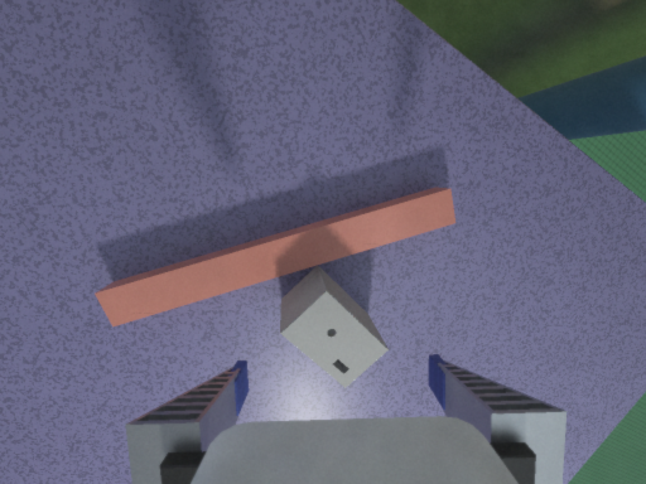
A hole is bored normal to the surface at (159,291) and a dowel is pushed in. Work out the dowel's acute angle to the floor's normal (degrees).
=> ~0 degrees
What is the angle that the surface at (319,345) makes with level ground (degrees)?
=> ~0 degrees
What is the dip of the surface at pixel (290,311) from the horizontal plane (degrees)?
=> ~90 degrees
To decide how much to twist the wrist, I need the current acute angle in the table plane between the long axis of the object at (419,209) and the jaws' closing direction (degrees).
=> ~13 degrees
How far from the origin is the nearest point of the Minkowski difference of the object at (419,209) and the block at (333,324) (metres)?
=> ~0.008 meters
